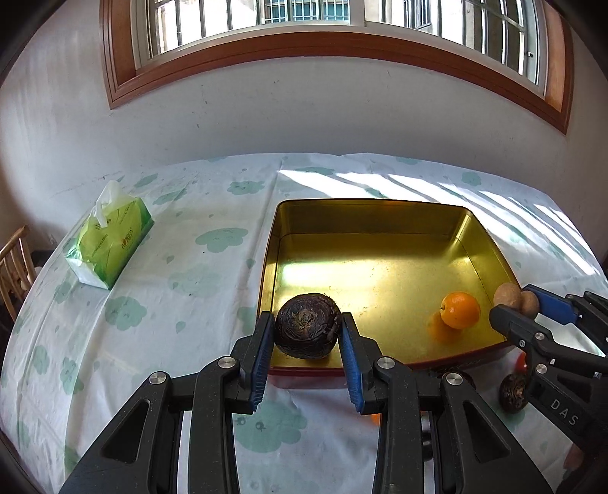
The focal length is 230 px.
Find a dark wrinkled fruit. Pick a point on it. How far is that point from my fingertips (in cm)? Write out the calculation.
Where the fingertips would meet: pixel (304, 318), depth ~ 13.1 cm
Dark wrinkled fruit: pixel (307, 326), depth ~ 10.8 cm
Forward = object depth - fingertip depth = 10.8 - 13.1 = -2.3 cm
Right of the fingertips ~ 0.1 cm
Down from the fingertips ~ -0.2 cm
Straight-line distance = sqrt(forward**2 + right**2 + down**2) = sqrt((-2.3)**2 + 0.1**2 + (-0.2)**2) = 2.3 cm
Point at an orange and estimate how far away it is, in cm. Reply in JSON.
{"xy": [460, 310], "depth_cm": 16.6}
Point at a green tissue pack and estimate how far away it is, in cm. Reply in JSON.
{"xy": [110, 243], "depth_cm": 22.3}
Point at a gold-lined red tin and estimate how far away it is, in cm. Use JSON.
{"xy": [380, 213], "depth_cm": 25.3}
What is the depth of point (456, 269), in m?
0.232
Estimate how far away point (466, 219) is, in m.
0.237
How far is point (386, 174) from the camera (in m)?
0.384
